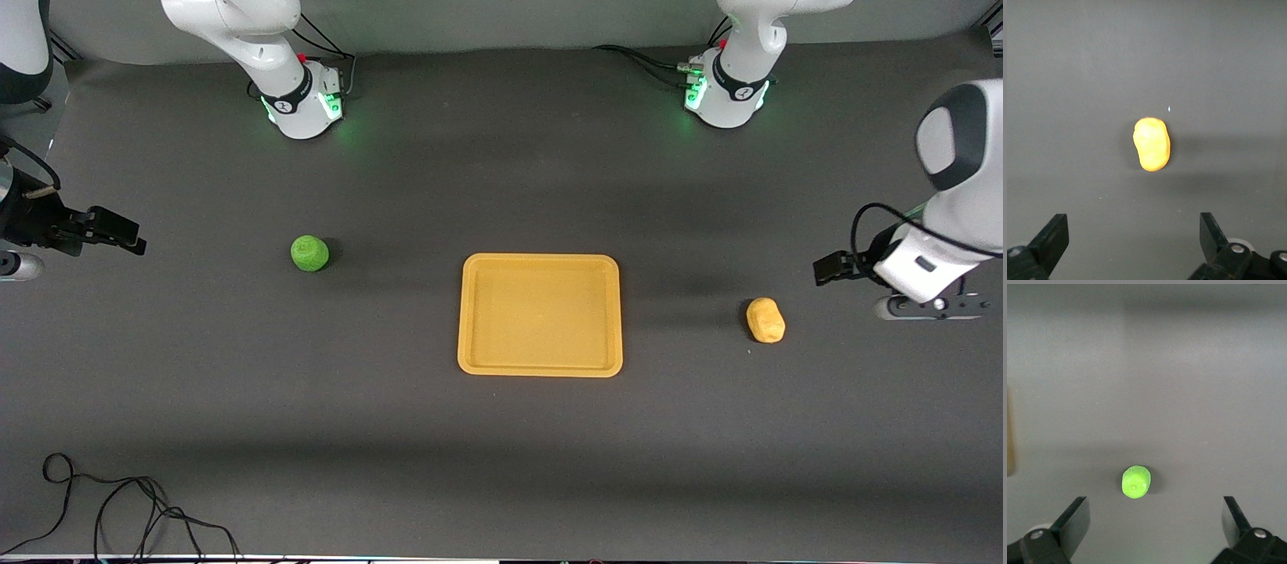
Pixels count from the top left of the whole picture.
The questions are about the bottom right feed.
With the gripper opened to 20 cm, will the apple at [1136, 481] fit between the fingers? Answer: yep
Could you estimate how far the apple at [1136, 481] is from the camera (centimetres)? Number only. Answer: 54.6
